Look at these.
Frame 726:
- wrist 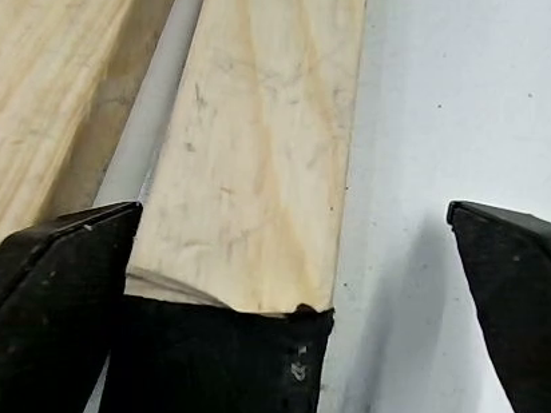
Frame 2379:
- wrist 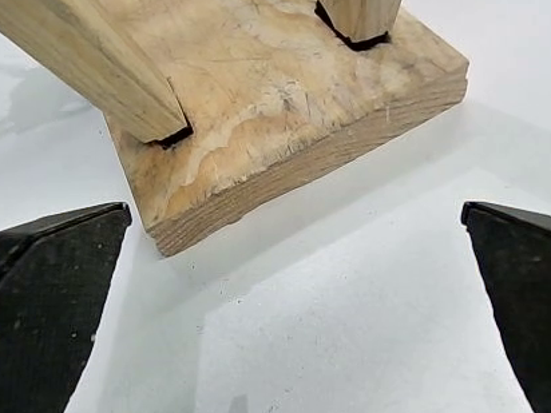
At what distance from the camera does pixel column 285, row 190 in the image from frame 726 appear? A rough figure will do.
It's about 4 in away.
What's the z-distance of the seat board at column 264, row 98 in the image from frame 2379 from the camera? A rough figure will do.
It's roughly 6 in from the lens.
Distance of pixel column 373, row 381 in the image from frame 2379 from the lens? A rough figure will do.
Its depth is about 5 in.
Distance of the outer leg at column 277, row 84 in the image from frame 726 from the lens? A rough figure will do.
4 in or so.
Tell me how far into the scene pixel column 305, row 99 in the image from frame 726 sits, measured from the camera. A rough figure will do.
4 in from the camera.
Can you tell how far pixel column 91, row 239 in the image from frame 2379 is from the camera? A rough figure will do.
Approximately 4 in.
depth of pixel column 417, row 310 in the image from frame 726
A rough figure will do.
Its depth is about 4 in.
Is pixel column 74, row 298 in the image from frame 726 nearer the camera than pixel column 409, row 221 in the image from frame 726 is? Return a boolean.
True
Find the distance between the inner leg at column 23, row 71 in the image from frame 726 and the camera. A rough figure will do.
It's 4 in away.
